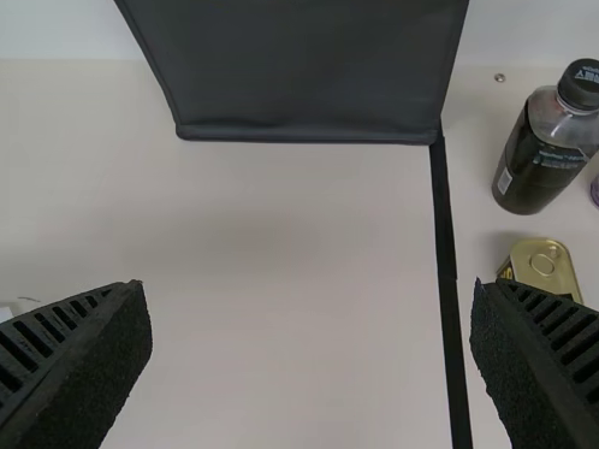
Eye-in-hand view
Taking depth into account, the bottle at pixel (558, 131) and the tin at pixel (538, 263) are 12 centimeters apart.
The bottle at pixel (558, 131) is approximately 7 centimeters in width.
The bottle at pixel (558, 131) appears at a camera distance of 40 centimeters.
